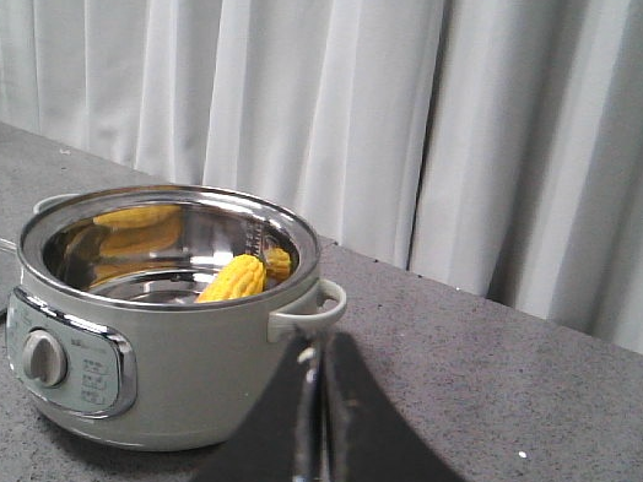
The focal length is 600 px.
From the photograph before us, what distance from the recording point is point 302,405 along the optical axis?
3.48 inches

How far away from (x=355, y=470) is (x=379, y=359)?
544 mm

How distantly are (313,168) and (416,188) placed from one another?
162mm

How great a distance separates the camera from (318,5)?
815mm

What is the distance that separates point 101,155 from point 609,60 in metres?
0.856

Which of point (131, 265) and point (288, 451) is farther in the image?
point (131, 265)

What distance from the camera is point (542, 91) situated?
0.700 m

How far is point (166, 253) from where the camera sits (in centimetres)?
58.9

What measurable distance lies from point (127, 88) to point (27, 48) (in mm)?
259

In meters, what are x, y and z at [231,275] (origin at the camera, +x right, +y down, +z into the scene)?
(-0.081, 0.031, 0.541)

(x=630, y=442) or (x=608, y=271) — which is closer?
(x=630, y=442)

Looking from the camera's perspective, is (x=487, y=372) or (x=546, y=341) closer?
(x=487, y=372)

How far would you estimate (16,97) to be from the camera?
1.202 m

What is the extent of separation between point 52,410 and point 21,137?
0.877 meters

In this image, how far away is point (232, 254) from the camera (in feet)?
1.937

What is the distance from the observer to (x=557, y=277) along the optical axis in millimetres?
718

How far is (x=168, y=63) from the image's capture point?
3.146ft

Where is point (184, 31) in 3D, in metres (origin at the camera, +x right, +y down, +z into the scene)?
(-0.210, -0.322, 0.910)

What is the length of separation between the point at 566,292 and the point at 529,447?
267mm

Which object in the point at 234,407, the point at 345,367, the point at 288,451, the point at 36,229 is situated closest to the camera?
the point at 288,451

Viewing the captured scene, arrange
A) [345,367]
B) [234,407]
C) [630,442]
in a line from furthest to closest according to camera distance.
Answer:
[630,442], [234,407], [345,367]

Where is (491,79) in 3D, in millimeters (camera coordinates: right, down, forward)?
(194, -185, 679)

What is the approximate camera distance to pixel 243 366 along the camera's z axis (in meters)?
0.431
